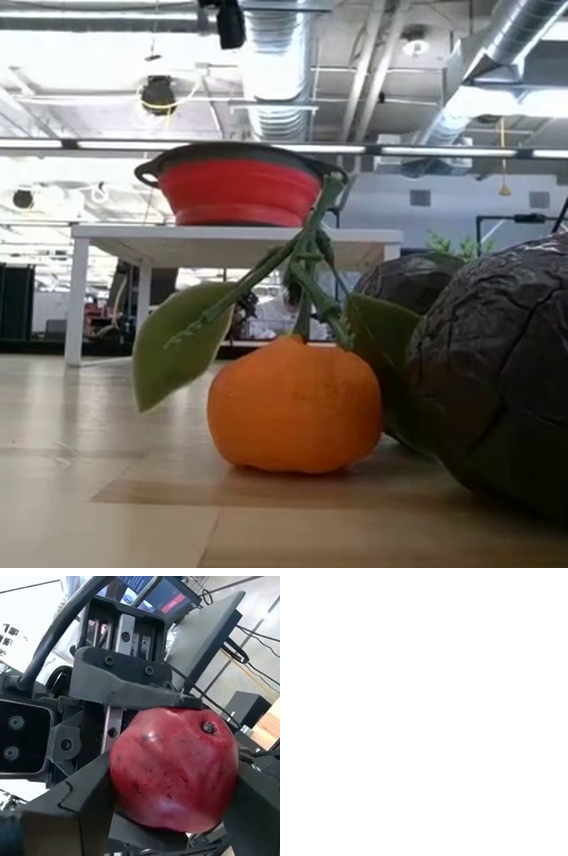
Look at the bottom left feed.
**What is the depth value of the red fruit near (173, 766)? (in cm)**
That's 7.7 centimeters.

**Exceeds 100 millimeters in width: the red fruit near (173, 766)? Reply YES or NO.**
NO.

